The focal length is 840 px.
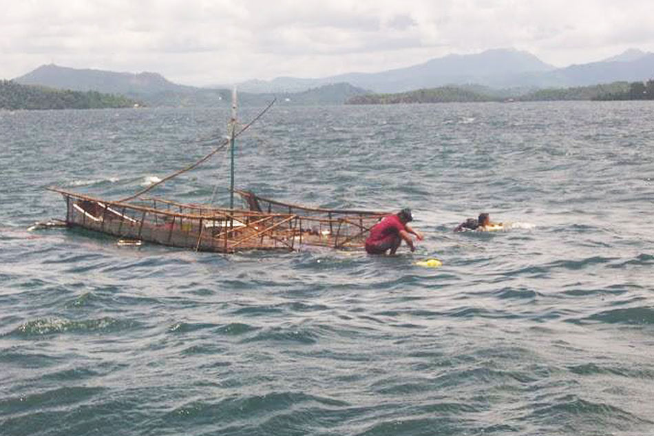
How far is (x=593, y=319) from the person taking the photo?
19.2 metres

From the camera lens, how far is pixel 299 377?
15.7 metres

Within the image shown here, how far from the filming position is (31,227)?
34.1m

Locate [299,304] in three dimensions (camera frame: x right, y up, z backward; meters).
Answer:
(-0.70, -2.18, -21.19)

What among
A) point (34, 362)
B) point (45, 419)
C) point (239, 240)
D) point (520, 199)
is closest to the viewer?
point (45, 419)

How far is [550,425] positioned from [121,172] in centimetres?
5025

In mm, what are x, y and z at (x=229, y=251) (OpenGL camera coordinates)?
(-3264, -1130, -28312)

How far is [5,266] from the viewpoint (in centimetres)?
2686

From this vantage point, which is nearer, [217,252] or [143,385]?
[143,385]

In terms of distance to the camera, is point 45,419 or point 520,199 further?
point 520,199

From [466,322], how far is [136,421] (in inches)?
327

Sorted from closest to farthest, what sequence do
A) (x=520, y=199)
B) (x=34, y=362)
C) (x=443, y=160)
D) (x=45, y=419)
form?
(x=45, y=419) → (x=34, y=362) → (x=520, y=199) → (x=443, y=160)

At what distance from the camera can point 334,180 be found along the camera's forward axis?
52094 mm

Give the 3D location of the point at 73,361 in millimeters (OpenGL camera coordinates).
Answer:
(-5015, -2844, -16703)

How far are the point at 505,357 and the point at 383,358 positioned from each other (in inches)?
93.3

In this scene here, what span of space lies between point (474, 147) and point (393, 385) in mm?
60858

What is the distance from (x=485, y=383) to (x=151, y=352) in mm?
6813

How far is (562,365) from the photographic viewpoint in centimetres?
1584

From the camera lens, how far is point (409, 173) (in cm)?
5447

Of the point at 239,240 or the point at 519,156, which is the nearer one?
the point at 239,240

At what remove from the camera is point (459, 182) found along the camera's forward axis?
4888cm

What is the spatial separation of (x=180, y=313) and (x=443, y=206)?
2112 cm

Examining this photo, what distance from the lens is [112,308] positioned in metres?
21.0
